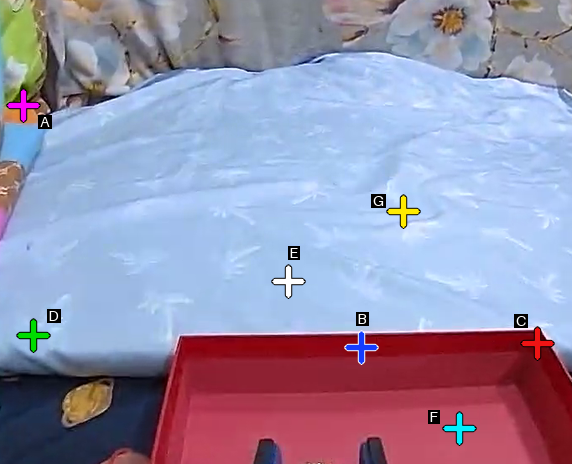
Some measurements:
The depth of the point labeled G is 51.0 cm.
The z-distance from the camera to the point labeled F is 29.7 cm.
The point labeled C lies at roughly 31.1 cm from the camera.
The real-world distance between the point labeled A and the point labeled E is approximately 59.7 cm.
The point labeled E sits 39.2 cm from the camera.
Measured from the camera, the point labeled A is 73.4 cm away.
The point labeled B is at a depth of 31.4 cm.
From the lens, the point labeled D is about 32.8 cm away.
